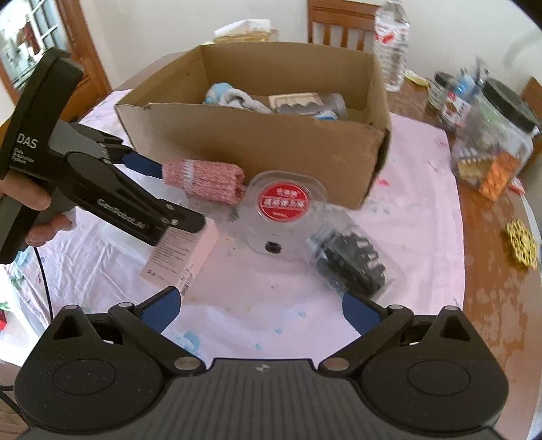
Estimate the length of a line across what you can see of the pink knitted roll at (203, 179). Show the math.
Actual size ≈ 3.5 cm
Edges: (200, 196), (207, 161)
Apparent size = √((207 - 200)² + (196 - 161)²) = 36 px
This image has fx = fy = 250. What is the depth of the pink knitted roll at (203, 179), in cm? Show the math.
Depth = focal length × actual size / apparent size = 250 × 3.5 / 36 = 24.3 cm
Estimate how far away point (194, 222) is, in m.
0.210
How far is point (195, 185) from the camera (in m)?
0.232
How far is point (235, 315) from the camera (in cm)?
20.7
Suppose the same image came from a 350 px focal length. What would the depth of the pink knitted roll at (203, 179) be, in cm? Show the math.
Depth = focal length × actual size / apparent size = 350 × 3.5 / 36 = 34.0 cm
